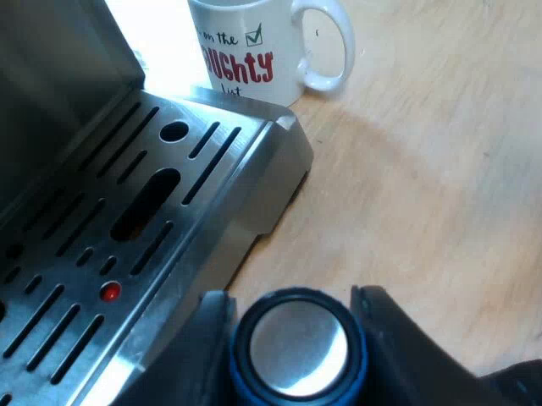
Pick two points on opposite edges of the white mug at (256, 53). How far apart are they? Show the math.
True span ≈ 11.2 cm
Endpoints: (202, 53), (353, 53)
Span in the image = 353 - 202 = 151 px
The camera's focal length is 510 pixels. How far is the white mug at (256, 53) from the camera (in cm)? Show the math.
Distance = focal length * true span / span in the image = 510 * 11.2 / 151 = 37.8 cm
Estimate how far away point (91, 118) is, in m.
0.341
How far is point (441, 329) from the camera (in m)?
0.284
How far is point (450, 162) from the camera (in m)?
0.357
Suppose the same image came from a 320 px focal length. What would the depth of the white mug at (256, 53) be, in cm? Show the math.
Distance = focal length * true span / span in the image = 320 * 11.2 / 151 = 23.7 cm
